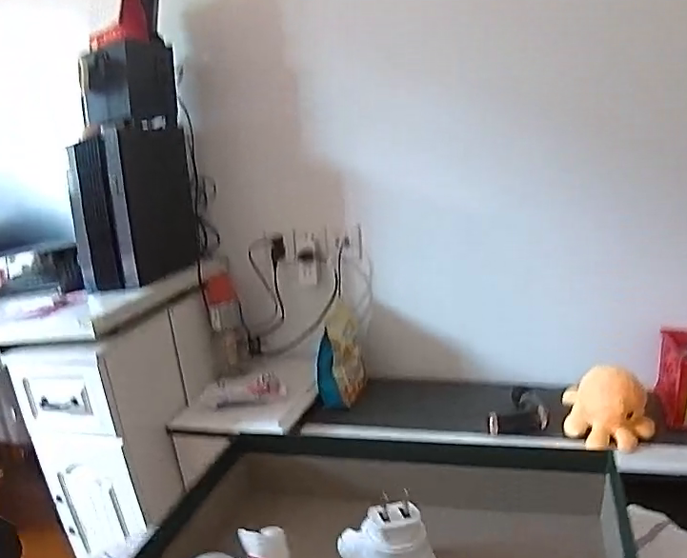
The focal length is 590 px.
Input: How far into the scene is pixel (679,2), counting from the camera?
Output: 42.9in
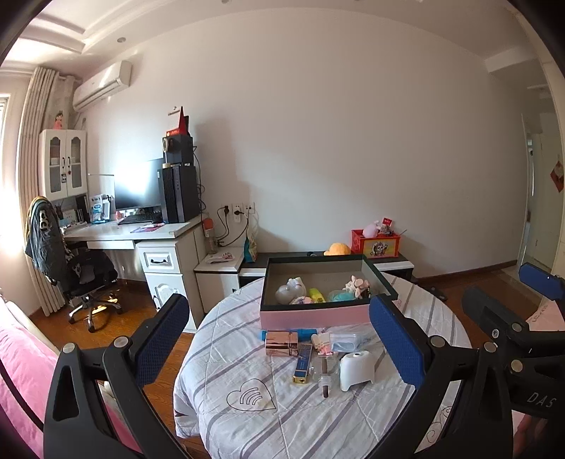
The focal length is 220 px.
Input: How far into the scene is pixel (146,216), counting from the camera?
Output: 58.3in
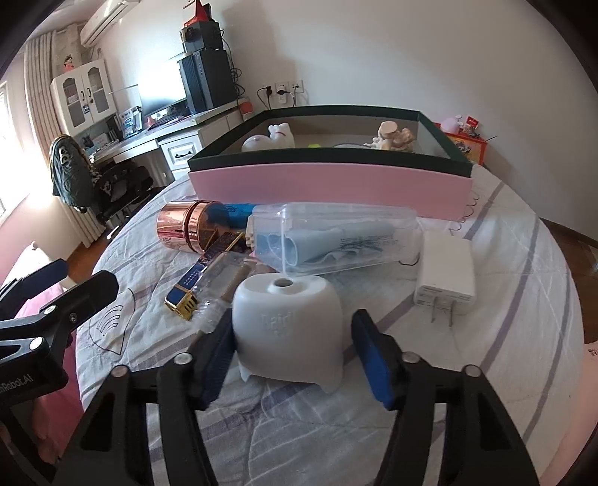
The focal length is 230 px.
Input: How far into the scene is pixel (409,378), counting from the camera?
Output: 2.5in
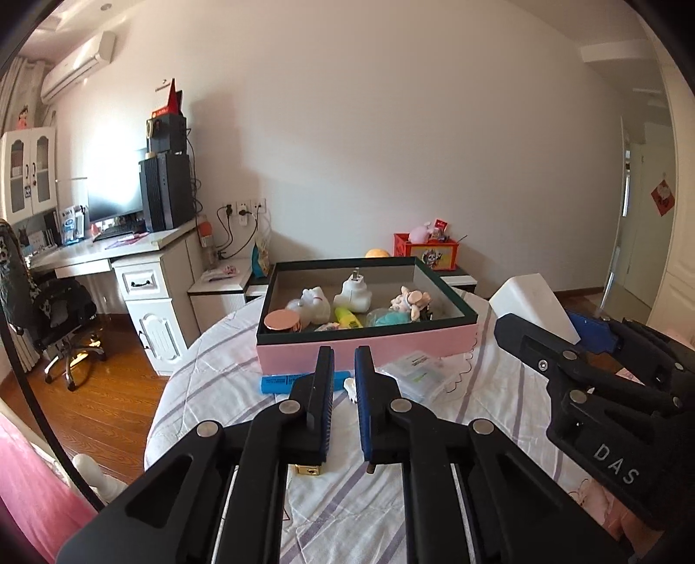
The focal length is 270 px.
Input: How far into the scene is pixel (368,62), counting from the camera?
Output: 43.7in
